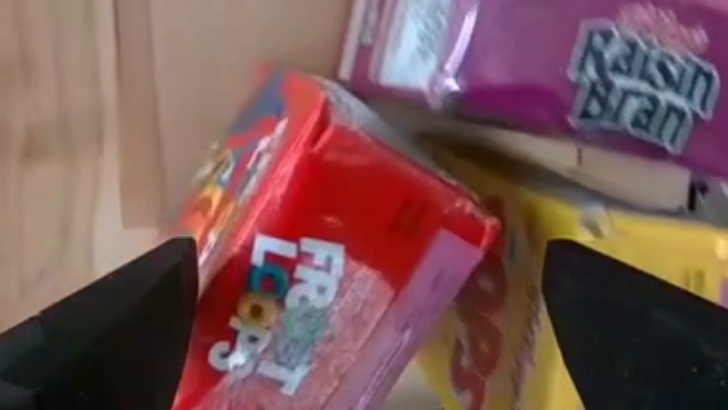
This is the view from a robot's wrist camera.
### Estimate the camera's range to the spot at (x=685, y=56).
It's about 12.4 cm away.

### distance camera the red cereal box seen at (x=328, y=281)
Maybe 11.6 cm.

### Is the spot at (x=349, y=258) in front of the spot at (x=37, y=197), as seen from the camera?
yep

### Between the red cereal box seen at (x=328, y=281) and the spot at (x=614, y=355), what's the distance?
I get 5.0 cm.

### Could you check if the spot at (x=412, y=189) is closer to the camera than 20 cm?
yep

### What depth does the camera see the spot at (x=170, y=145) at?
It's about 22.2 cm away.

